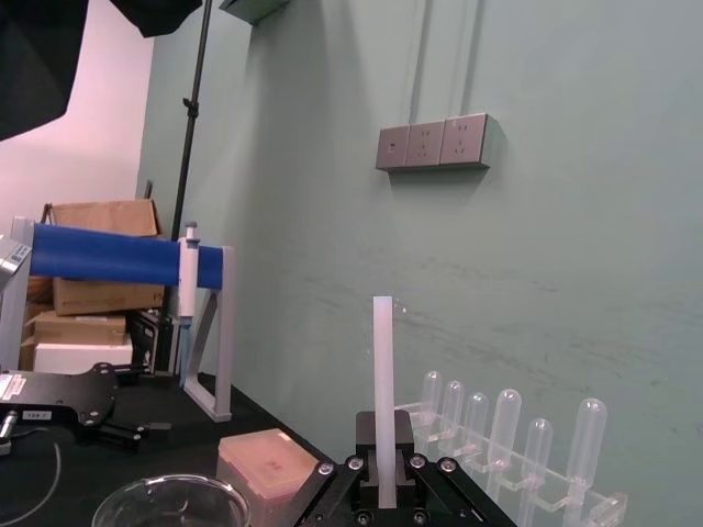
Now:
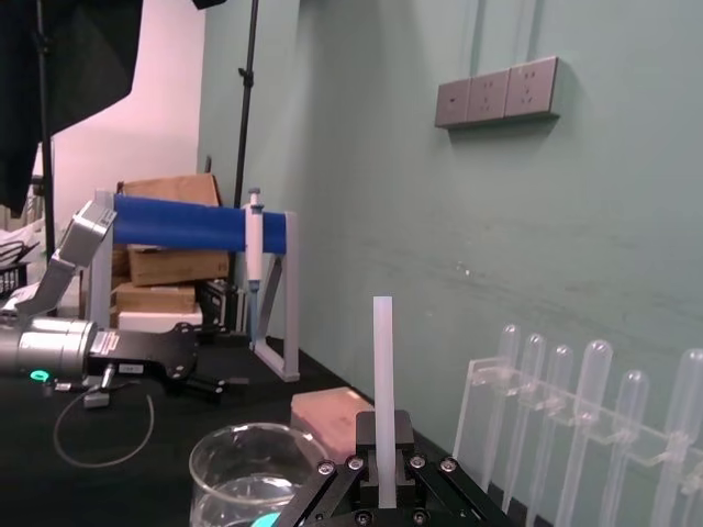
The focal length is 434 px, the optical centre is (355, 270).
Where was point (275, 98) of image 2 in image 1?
[221, 128]
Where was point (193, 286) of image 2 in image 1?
[124, 316]
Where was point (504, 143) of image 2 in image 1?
[440, 188]
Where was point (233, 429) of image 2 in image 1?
[147, 482]
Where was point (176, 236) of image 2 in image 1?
[103, 269]
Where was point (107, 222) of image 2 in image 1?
[19, 258]
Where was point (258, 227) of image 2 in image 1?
[193, 262]
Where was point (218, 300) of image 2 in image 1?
[151, 331]
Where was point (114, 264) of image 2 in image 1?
[34, 291]
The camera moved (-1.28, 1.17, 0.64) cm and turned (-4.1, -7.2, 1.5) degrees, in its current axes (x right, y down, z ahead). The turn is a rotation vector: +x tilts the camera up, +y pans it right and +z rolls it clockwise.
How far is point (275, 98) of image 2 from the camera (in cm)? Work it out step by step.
Match in image 1: (221, 128)
Lens distortion: small
With the camera's turn undone = (221, 128) rotated by (4.1, 7.2, -1.5) degrees = (272, 101)
Shift in x = 272 - 275 = -3 px, too small to triangulate
Depth by eye: about 165.4 cm
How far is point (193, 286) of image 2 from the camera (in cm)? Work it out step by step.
Match in image 1: (124, 316)
Lens distortion: small
With the camera's turn undone = (124, 316) rotated by (4.1, 7.2, -1.5) degrees = (192, 288)
Shift in y = 288 - 286 = 2 px, too small to triangulate
Depth by eye: about 194.4 cm
